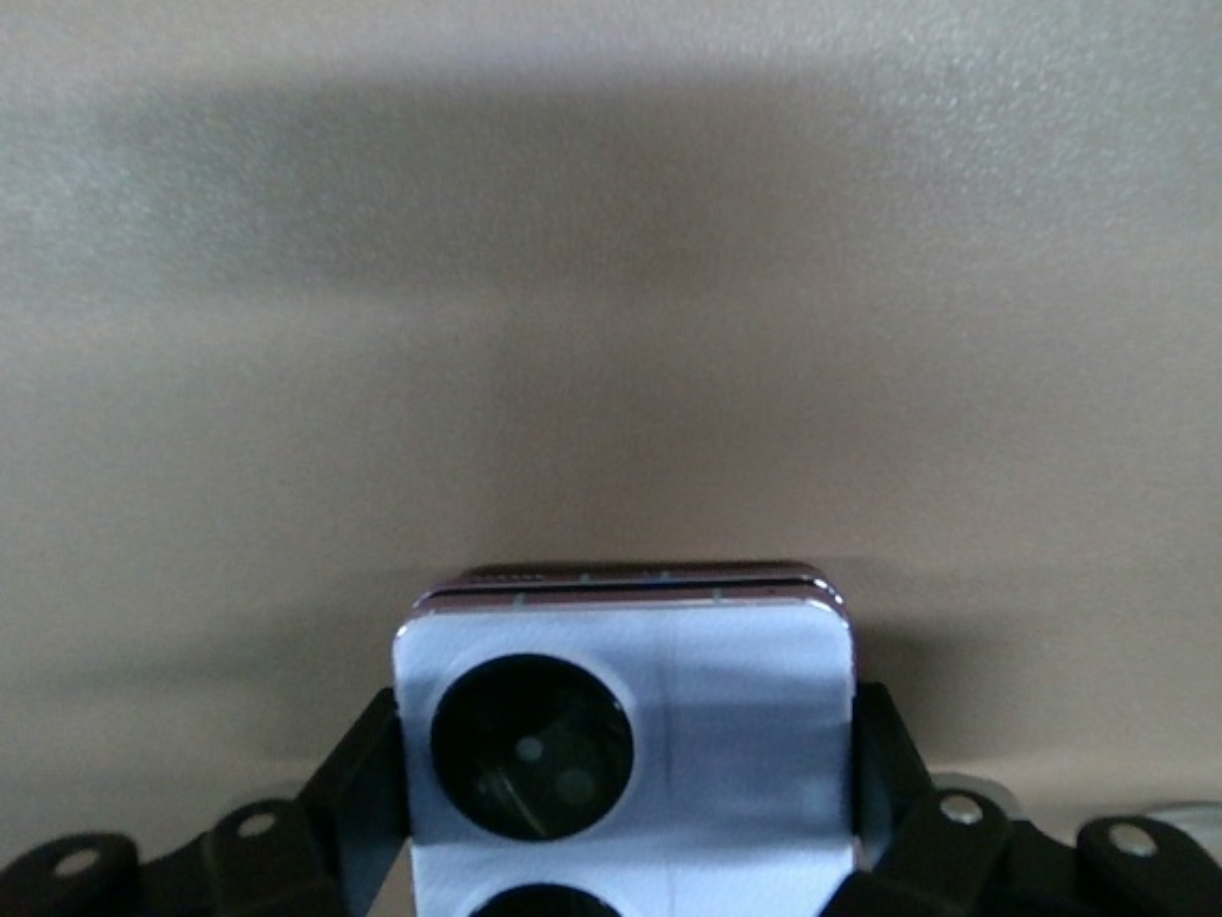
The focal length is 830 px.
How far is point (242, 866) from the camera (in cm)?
9.8
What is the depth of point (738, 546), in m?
0.143
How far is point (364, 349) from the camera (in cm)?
13.6
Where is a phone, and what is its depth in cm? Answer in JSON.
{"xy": [629, 729], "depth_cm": 12.9}
